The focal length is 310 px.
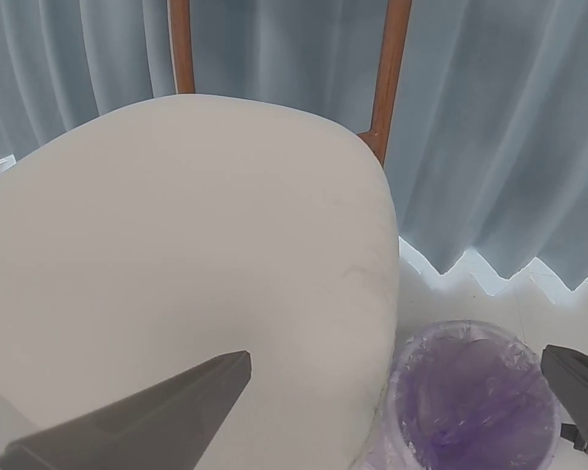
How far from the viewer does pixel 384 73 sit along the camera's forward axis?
34.4 centimetres

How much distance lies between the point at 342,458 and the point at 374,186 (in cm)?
20.9

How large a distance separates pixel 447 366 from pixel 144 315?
0.389m

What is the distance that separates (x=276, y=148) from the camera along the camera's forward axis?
304mm

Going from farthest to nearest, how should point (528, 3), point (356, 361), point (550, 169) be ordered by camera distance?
point (550, 169)
point (528, 3)
point (356, 361)

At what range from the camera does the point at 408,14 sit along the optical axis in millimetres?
285

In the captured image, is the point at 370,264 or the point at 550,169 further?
the point at 550,169

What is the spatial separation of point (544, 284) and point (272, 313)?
2.744ft

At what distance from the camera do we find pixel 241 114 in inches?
13.86

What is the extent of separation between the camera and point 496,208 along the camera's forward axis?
612 millimetres

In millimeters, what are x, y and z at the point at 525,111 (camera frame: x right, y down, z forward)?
(355, -194, 375)

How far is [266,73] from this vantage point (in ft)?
1.516

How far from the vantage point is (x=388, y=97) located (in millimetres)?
366

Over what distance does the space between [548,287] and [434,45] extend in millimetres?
704

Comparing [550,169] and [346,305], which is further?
[550,169]

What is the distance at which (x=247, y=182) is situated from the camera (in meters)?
0.265

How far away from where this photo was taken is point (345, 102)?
550 millimetres

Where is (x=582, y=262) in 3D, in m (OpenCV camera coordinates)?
(0.690, 0.089, 0.554)

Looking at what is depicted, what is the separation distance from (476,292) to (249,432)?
0.707 meters

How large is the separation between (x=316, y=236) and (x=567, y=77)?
532mm

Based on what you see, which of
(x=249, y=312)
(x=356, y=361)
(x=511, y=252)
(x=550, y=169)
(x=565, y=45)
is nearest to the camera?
(x=356, y=361)

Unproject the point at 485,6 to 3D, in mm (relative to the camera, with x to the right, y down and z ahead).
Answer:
(273, -353, 341)

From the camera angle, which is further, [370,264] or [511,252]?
[511,252]
